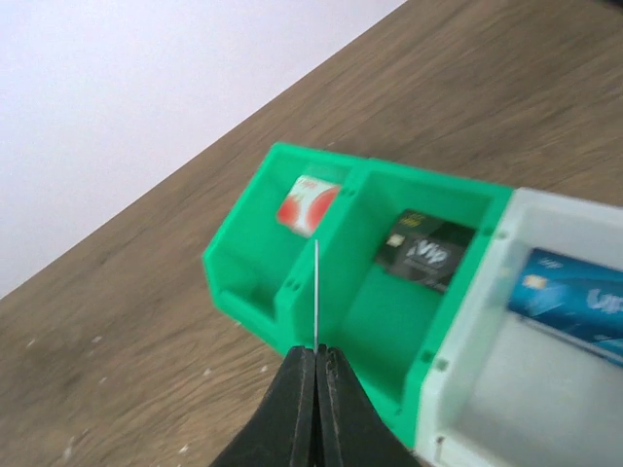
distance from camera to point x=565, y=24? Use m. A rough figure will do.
approx. 0.38 m
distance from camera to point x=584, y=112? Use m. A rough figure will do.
approx. 0.33 m
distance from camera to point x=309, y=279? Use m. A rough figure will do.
approx. 0.30 m
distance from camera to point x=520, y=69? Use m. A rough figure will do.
approx. 0.38 m
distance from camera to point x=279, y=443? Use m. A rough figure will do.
approx. 0.05 m
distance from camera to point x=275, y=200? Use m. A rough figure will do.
approx. 0.41 m
